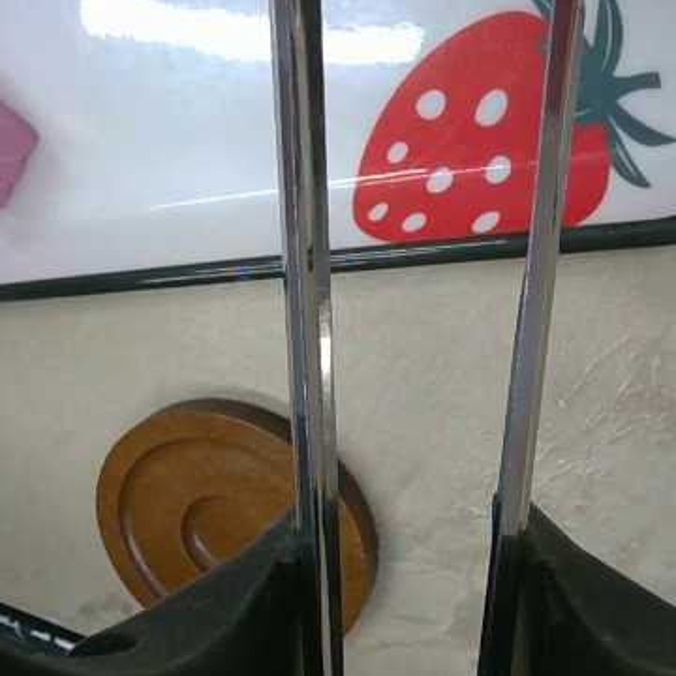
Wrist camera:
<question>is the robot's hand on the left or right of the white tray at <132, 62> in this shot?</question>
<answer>right</answer>
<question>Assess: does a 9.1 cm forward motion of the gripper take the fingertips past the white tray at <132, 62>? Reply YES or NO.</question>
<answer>NO</answer>
